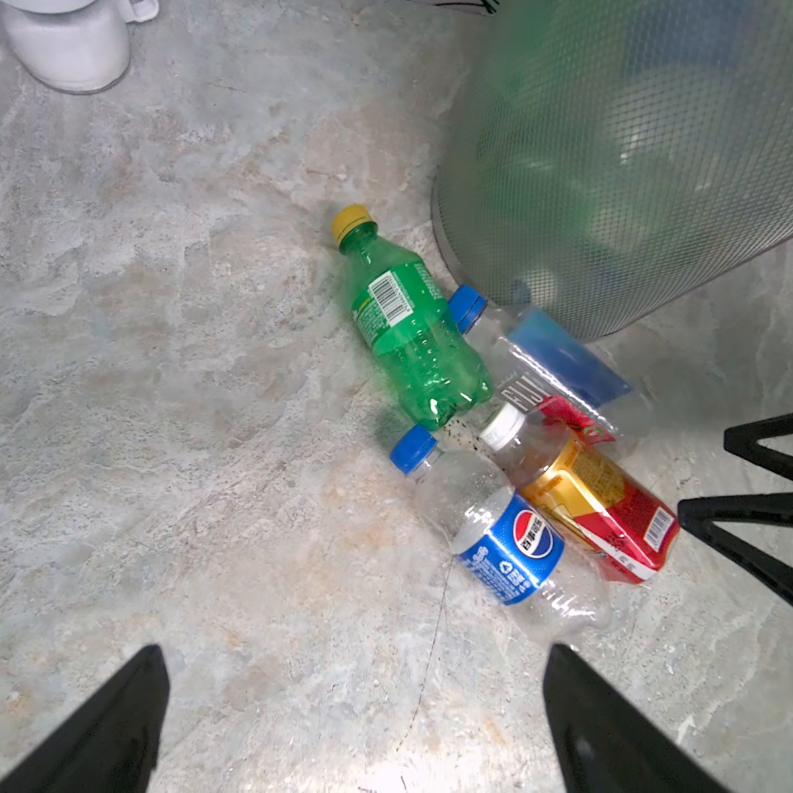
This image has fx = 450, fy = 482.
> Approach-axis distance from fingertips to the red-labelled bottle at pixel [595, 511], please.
It's 15.8 centimetres.
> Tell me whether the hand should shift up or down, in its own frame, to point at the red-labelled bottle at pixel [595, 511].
In the gripper's own frame, the vertical direction toward the red-labelled bottle at pixel [595, 511] is down.
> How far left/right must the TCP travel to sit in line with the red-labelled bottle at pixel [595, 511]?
15.2 centimetres to the right to line up with the red-labelled bottle at pixel [595, 511].
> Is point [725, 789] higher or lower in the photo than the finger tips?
Point [725, 789] is lower in the photo.
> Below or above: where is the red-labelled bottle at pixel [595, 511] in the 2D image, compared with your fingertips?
In the 2D image, the red-labelled bottle at pixel [595, 511] is above the fingertips.
